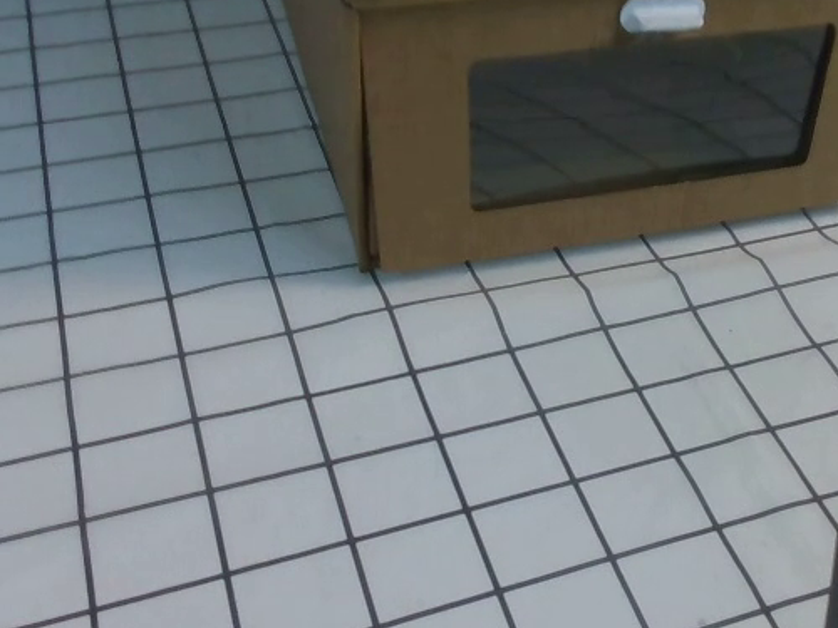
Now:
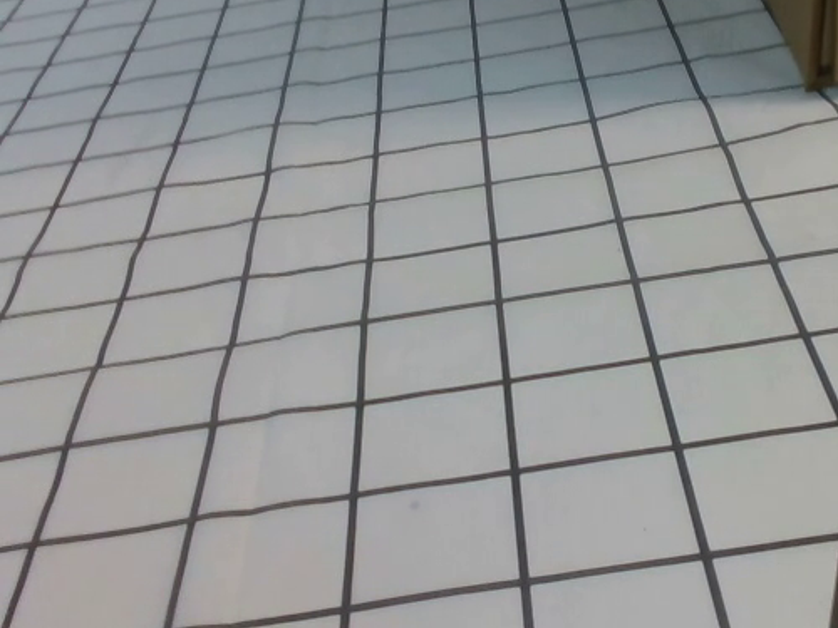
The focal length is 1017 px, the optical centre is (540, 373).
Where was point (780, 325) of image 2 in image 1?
[332, 532]
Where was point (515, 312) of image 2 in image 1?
[98, 532]
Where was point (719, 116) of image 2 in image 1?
[285, 300]
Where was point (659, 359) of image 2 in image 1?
[231, 575]
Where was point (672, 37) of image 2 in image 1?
[244, 197]
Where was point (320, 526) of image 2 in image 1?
out of view
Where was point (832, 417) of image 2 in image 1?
[368, 623]
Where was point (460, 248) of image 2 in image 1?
[41, 456]
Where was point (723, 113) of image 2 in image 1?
[288, 296]
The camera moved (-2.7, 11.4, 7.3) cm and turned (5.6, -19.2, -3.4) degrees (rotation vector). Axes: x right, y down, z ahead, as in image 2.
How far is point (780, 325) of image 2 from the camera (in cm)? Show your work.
Match in image 1: (332, 532)
Lens distortion: small
With the camera's turn undone = (332, 532) rotated by (-5.6, 19.2, 3.4) degrees = (664, 631)
Parallax in y = 631 - 325 = 306 px
Pixels from centre = 631 - 373 = 258 px
Depth = (focal length * move down - pixels from centre * move ahead) / parallax = (1017 * 11.4 - 258 * 7.3) / 306 = (11593.8 - 1883.4) / 306 = 9710.4 / 306 = 31.7 cm
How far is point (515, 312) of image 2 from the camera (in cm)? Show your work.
Match in image 1: (98, 532)
Lens distortion: small
With the camera's turn undone = (98, 532) rotated by (-5.6, 19.2, 3.4) degrees = (449, 604)
Parallax in y = 604 - 312 = 292 px
Pixels from centre = 604 - 373 = 231 px
Depth = (focal length * move down - pixels from centre * move ahead) / parallax = (1017 * 11.4 - 231 * 7.3) / 292 = (11593.8 - 1686.3) / 292 = 9907.5 / 292 = 33.9 cm
